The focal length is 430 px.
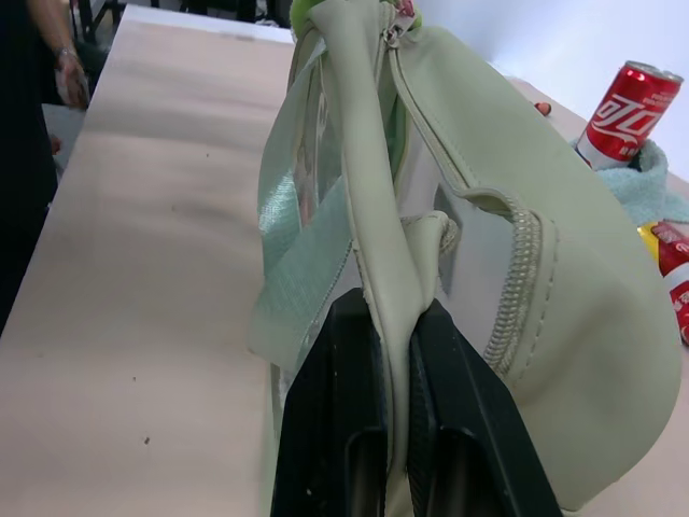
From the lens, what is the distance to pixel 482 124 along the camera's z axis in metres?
0.120

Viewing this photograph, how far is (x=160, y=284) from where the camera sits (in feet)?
0.815

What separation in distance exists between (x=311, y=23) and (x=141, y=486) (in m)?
0.184

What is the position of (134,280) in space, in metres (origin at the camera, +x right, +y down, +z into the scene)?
(-0.120, 0.013, 0.246)

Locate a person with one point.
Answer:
[71, 80]

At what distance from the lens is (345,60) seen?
0.380ft

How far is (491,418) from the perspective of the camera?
0.061 m

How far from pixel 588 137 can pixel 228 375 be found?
1.400 ft

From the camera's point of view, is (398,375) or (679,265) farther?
(679,265)

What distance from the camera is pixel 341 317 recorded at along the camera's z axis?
74 millimetres

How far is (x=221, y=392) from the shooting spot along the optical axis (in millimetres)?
204

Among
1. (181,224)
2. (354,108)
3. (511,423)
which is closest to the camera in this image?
(511,423)

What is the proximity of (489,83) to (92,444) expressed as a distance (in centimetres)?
20.3

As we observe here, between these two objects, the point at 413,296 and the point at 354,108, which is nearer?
the point at 413,296

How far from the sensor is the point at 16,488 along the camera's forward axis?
0.157 metres

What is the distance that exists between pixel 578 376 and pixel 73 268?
258 mm

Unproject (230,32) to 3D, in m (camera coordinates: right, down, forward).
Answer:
(-0.184, -0.385, 0.713)

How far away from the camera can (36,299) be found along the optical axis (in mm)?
221
